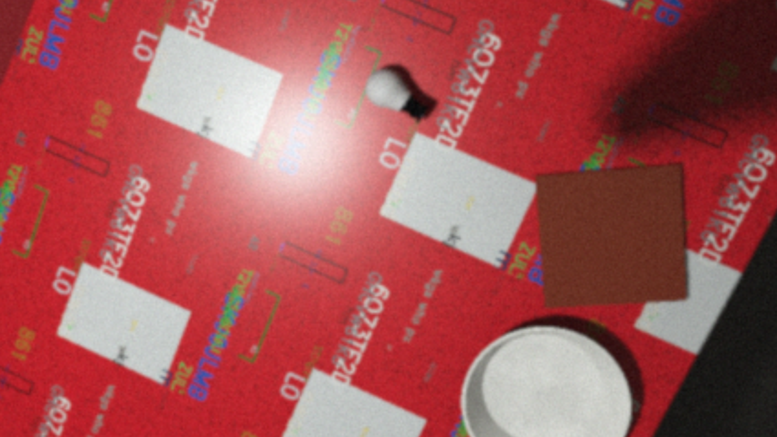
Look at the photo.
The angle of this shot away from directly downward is 14 degrees.
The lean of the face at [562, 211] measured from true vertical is 90 degrees.
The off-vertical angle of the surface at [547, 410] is 90 degrees.
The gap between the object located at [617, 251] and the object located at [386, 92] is 67 millimetres.
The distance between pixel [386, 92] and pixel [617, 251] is 148 millimetres.
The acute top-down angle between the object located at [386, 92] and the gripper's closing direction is 33 degrees.
